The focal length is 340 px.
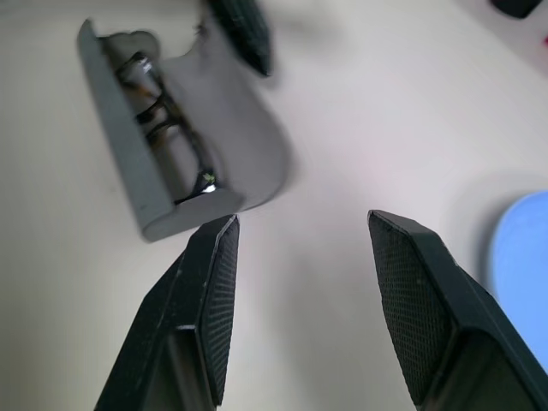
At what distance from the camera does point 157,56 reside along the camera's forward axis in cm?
26.2

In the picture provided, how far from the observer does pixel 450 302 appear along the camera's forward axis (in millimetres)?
60

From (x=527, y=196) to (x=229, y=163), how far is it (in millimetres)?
222

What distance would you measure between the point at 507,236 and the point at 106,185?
27.1 cm

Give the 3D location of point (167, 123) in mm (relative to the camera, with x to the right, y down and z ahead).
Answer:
(-68, -54, 226)

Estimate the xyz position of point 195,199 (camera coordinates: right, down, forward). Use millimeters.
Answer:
(-41, -3, 186)

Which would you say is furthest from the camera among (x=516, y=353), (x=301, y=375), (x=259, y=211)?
(x=259, y=211)

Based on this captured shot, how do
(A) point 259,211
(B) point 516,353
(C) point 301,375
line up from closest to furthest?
(B) point 516,353, (C) point 301,375, (A) point 259,211

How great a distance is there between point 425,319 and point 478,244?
0.21 metres

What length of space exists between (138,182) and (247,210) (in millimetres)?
67

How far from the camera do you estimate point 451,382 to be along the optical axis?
6.1 centimetres

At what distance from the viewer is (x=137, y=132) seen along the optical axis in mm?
196

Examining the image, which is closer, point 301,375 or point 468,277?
point 468,277

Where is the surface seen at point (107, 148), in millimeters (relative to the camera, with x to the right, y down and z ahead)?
(-106, -37, 220)

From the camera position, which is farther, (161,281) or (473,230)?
(473,230)

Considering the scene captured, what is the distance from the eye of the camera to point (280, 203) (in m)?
0.22

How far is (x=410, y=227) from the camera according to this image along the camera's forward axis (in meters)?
0.08

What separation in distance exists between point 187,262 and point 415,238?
4.9cm

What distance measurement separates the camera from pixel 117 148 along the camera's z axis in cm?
19.5

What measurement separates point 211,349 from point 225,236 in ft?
0.09

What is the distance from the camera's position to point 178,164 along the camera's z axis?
0.733ft

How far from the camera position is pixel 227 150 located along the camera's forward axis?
24.0cm

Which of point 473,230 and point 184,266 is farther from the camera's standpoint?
point 473,230
